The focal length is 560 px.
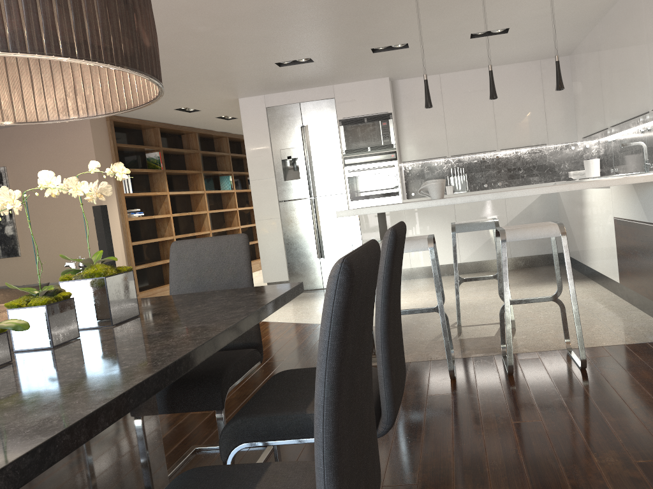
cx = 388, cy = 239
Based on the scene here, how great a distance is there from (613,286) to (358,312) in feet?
14.5

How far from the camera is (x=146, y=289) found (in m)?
7.70

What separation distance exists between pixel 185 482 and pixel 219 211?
8461 mm

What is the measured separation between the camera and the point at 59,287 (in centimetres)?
152

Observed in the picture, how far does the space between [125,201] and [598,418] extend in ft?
21.3

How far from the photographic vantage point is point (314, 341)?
439cm

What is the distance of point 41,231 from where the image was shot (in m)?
7.15

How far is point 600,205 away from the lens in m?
4.81

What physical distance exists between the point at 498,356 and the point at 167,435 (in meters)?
1.91

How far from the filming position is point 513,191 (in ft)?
11.2

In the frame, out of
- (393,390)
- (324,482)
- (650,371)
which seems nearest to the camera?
(324,482)

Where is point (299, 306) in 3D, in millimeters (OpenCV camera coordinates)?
(-955, 728, 6027)

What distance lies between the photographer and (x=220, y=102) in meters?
7.11

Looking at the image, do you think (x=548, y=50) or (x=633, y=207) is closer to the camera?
(x=633, y=207)

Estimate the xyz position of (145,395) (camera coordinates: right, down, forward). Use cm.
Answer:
(-45, 29, 105)

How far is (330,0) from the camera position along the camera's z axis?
13.2ft

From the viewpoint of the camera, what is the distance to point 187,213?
8.42 meters

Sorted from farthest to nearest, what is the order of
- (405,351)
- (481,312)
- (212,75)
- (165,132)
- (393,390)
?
(165,132) > (212,75) > (481,312) > (405,351) > (393,390)

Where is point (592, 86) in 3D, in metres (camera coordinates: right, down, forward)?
(2.17, -1.62, 5.95)

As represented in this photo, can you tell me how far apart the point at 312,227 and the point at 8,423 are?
20.3 feet

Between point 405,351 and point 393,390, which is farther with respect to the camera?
point 405,351

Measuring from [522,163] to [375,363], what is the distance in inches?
176

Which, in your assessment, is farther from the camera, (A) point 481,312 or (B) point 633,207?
(A) point 481,312
